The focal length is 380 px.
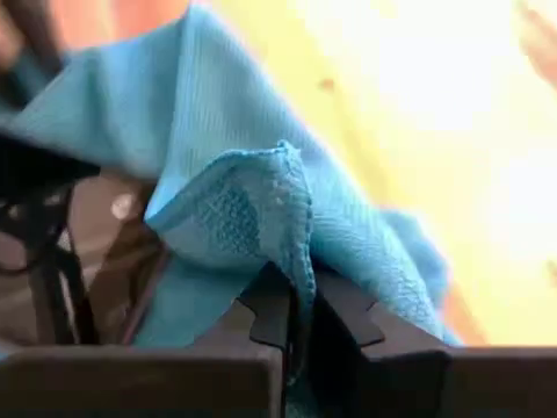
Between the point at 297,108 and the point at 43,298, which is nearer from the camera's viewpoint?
the point at 43,298

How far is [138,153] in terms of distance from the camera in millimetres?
146

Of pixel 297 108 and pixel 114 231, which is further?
pixel 297 108

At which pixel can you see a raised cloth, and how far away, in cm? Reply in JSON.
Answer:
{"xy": [244, 199], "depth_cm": 10.3}

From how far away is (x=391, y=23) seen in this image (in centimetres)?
21.9

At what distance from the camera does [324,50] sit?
205 millimetres

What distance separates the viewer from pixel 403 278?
0.093 meters

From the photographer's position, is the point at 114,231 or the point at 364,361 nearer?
the point at 364,361

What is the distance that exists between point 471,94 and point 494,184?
54mm

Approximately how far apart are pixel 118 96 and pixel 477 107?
17.5 centimetres

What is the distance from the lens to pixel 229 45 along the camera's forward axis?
0.155m

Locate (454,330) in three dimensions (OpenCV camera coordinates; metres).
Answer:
(0.069, 0.047, 0.149)

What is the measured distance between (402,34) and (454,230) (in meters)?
0.120

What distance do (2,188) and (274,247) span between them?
0.412 ft

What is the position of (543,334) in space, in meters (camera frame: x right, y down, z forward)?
(0.105, 0.050, 0.151)

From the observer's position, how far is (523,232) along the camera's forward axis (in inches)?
6.69

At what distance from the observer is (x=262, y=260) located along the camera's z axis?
0.351ft

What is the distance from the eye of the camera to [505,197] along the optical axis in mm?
177
